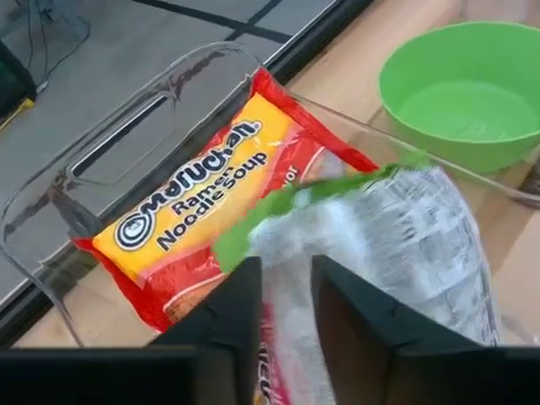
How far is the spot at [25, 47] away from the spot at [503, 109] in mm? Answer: 3222
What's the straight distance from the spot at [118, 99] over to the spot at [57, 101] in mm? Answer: 486
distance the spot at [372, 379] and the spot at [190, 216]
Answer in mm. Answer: 124
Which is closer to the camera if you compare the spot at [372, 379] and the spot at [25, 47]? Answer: spot at [372, 379]
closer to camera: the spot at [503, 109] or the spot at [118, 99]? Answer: spot at [503, 109]
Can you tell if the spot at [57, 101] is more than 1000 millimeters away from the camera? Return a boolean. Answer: True
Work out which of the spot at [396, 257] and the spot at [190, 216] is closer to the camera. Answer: spot at [396, 257]
